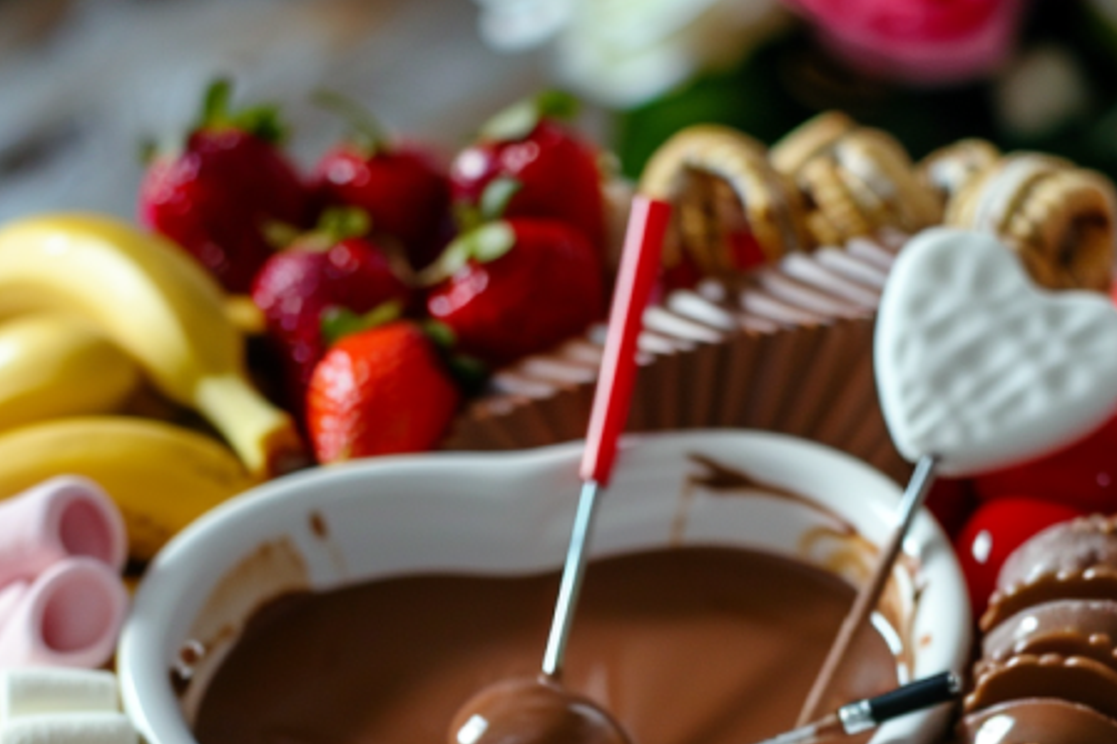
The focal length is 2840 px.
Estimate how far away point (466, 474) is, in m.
0.59
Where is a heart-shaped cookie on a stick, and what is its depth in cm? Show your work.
Position in the image: (978, 381)
Opposite edges: (799, 720), (1033, 287)
Size in pixels = √((1033 - 799)² + (720 - 287)²) = 492 px
Physical size ≈ 9.8 cm
Distance = focal length × physical size / size in pixels = 2840 × 9.8 / 492 = 56.6 cm
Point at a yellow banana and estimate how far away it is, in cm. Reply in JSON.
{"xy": [130, 314], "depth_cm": 63.7}
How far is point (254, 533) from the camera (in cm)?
57.8
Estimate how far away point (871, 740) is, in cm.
52.4
